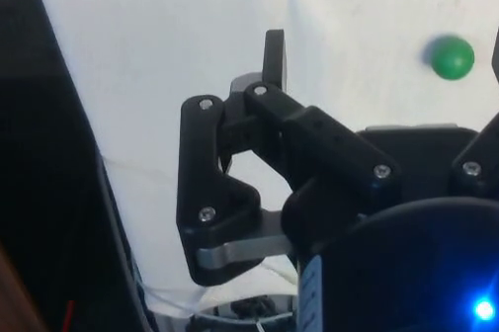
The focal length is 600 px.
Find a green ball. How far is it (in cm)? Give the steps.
Position in the image: (452, 57)
Opposite edges: (446, 78), (459, 38)
Apparent span = sqrt((459 - 446)^2 + (78 - 38)^2) = 42 px
Physical span: about 4.2 cm
Distance from the camera = focal length * physical span / apparent span = 600 * 4.2 / 42 = 60.0 cm
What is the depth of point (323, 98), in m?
0.67
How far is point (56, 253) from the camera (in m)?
1.22
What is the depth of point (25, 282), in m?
1.18
